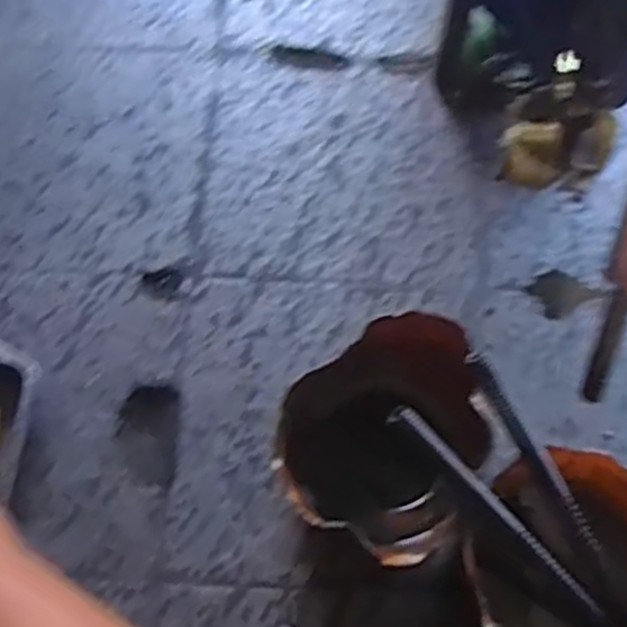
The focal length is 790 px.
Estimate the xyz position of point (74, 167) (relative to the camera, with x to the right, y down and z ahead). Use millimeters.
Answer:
(-269, -165, 884)

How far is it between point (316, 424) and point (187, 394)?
0.554ft

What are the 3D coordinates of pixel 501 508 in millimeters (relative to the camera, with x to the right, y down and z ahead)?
(151, 156, 651)

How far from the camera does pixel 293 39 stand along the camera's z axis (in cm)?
95.0

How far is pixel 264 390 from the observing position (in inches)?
31.16

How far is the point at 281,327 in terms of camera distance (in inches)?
32.16

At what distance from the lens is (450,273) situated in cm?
83.8

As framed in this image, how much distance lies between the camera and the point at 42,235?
2.796 ft

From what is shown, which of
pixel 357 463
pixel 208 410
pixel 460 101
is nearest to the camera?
pixel 357 463

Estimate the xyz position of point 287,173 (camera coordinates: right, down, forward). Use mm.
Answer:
(-30, -158, 884)

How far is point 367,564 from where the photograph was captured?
0.723 meters

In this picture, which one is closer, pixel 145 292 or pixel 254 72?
pixel 145 292

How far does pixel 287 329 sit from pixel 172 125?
284 mm

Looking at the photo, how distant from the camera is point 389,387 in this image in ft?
2.312

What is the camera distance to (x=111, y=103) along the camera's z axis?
912 mm

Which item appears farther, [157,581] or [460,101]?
[460,101]

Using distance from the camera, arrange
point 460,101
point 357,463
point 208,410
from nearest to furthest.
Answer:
point 357,463, point 208,410, point 460,101

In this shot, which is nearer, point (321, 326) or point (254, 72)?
point (321, 326)

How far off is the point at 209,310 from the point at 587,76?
45.4 centimetres

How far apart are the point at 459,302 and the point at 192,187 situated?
0.318 m

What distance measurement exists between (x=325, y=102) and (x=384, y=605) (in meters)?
0.542

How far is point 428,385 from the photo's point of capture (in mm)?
707

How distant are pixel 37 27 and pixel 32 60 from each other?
49 millimetres
